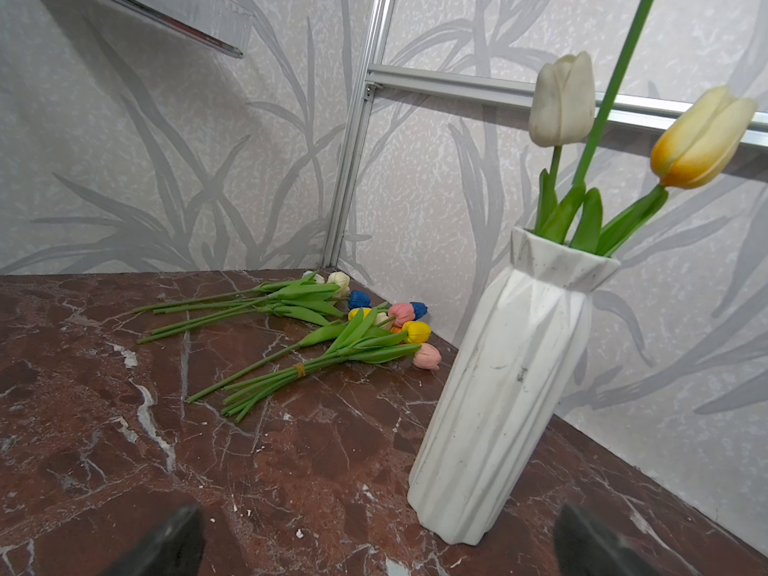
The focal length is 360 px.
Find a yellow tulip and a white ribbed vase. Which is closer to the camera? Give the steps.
Yellow tulip: pixel (695, 149), depth ≈ 19.5 cm
White ribbed vase: pixel (524, 342), depth ≈ 23.7 cm
Compare the depths: 19.5 < 23.7
Closer: yellow tulip
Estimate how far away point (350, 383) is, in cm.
46.7
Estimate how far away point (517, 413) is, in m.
0.252
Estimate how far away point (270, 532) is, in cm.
27.2
